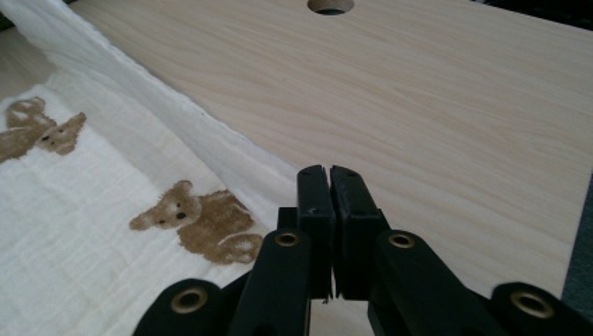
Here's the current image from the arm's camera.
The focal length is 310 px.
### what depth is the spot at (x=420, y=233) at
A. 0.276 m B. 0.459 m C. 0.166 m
C.

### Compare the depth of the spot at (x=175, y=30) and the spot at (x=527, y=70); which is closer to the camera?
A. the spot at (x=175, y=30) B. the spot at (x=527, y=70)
B.

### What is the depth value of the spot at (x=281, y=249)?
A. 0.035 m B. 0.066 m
B.

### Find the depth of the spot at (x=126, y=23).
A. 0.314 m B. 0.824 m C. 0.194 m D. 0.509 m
A.

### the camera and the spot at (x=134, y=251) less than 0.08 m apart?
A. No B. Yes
A.

